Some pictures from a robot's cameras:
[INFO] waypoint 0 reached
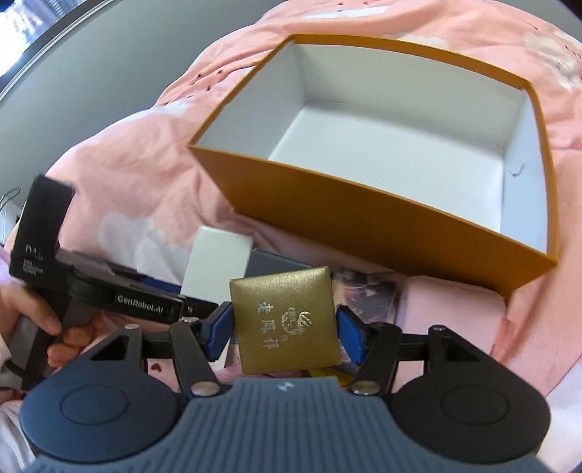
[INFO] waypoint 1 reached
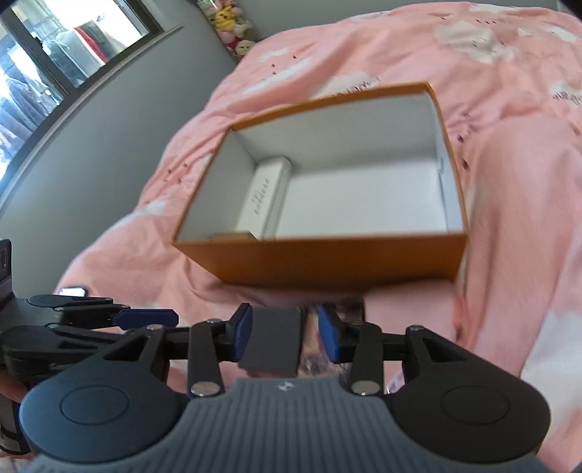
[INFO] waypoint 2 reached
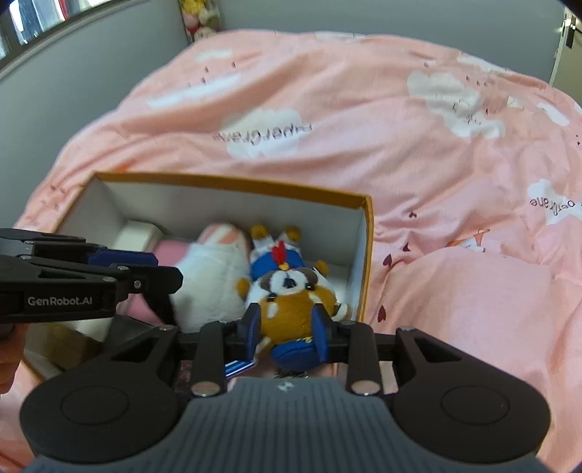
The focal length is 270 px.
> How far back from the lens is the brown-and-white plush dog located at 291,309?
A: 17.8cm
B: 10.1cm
A
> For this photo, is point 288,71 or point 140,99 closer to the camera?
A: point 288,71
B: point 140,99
A
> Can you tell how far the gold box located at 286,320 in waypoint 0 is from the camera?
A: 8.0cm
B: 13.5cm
B
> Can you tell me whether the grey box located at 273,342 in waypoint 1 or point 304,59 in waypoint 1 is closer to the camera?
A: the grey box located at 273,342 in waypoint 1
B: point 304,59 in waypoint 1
A
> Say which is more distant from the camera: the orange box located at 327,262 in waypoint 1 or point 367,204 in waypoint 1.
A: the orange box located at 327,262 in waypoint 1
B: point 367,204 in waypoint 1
B
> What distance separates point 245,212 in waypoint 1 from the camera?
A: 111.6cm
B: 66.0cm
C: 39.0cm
C
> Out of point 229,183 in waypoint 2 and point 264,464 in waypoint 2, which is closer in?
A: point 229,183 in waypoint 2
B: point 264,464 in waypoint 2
B
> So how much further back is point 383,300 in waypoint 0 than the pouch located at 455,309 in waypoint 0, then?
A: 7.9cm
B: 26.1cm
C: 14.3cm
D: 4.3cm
D
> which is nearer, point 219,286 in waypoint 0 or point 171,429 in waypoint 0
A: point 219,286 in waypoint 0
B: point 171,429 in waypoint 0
B
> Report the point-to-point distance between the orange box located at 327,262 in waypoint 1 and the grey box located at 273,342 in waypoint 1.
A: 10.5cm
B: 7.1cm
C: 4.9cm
A
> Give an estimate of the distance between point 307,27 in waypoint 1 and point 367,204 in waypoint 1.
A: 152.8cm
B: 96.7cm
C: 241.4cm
B
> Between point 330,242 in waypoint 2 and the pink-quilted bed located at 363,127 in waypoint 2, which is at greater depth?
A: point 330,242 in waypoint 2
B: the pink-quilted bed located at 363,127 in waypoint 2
B
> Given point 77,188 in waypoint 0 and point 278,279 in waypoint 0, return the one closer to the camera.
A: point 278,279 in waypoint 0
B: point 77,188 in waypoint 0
A
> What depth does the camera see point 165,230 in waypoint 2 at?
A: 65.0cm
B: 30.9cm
B
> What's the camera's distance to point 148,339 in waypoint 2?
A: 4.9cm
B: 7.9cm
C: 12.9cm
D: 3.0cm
B
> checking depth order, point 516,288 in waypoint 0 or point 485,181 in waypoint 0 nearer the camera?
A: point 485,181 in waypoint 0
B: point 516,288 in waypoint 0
B
